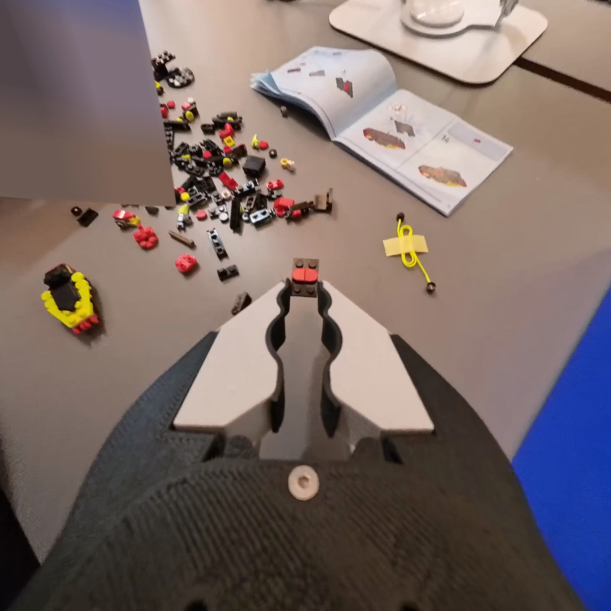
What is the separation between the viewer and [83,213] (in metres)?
0.231

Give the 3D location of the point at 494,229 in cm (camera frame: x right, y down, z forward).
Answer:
(15.6, -6.3, 21.1)

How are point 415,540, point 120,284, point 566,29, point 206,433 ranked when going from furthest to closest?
point 566,29 → point 120,284 → point 206,433 → point 415,540

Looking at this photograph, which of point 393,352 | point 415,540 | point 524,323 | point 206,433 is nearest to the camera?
point 415,540

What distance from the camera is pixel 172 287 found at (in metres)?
0.206

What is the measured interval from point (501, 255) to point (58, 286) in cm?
34.4

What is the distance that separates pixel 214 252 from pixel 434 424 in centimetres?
20.1

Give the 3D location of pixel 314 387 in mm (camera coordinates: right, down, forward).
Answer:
(6, 55, 174)

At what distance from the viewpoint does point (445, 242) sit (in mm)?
209

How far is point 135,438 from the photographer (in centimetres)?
6.1

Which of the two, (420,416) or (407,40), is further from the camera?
(407,40)

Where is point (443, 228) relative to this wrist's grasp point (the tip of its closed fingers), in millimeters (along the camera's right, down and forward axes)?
(115, -50, 61)

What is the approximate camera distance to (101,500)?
0.051 metres

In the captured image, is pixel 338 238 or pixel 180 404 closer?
pixel 180 404

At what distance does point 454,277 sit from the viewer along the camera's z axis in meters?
0.198

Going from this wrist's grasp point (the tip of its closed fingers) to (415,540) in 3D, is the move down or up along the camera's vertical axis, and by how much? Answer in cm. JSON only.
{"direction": "down", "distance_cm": 5.4}

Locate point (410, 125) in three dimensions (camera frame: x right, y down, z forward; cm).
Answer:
(10.3, -17.8, 25.3)

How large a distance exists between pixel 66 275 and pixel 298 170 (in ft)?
0.693

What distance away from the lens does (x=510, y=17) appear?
309mm

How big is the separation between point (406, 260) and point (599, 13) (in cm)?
43.2

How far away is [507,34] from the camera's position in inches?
11.73

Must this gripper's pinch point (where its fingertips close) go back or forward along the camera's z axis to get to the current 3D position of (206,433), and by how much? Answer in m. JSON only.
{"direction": "back", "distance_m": 0.090}

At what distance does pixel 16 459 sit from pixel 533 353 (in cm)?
34.9

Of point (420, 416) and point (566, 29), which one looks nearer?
point (420, 416)

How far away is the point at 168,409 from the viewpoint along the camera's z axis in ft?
0.221

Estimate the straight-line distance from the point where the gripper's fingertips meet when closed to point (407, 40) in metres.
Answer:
0.356

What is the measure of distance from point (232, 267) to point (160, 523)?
0.177 meters
